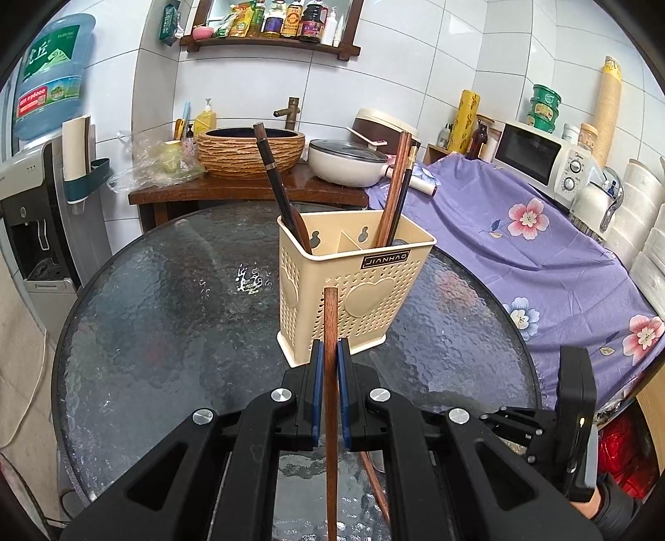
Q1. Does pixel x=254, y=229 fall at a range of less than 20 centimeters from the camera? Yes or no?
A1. No

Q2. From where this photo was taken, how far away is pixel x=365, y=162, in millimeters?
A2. Estimated at 745 millimeters.

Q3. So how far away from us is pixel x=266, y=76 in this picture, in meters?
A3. It's 0.816 meters away.

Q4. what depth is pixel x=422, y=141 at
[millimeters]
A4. Somewhere near 1171 millimeters.

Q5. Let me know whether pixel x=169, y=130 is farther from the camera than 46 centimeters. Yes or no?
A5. Yes

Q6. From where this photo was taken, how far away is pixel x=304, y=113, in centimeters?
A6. I'd estimate 97.3 centimeters.

